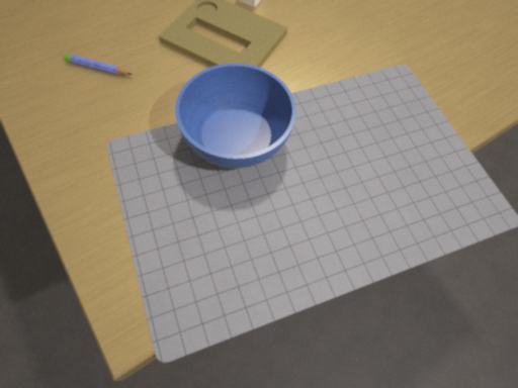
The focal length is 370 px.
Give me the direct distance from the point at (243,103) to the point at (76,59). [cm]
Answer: 21 cm.
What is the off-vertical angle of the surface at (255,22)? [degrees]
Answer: 90°.
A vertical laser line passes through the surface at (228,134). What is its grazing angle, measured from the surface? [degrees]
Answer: 90°.
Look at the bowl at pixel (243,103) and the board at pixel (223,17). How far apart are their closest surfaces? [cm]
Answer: 3 cm.
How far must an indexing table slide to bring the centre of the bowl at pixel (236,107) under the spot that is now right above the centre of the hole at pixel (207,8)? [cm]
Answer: 21 cm.
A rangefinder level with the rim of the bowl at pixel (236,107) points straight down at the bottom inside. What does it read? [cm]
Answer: 4 cm.
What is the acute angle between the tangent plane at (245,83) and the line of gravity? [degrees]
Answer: 19°.
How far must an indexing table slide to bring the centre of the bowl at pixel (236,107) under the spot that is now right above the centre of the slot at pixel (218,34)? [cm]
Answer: 16 cm.
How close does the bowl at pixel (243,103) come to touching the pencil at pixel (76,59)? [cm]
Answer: 10 cm.
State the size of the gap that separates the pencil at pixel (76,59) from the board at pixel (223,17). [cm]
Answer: 6 cm.
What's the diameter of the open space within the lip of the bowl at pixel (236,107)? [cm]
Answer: 11 cm.
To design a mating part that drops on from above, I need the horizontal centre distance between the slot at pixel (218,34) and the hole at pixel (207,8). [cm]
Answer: 5 cm.
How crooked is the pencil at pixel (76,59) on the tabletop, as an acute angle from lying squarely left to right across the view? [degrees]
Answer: 16°.
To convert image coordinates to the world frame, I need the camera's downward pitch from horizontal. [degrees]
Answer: 63°.
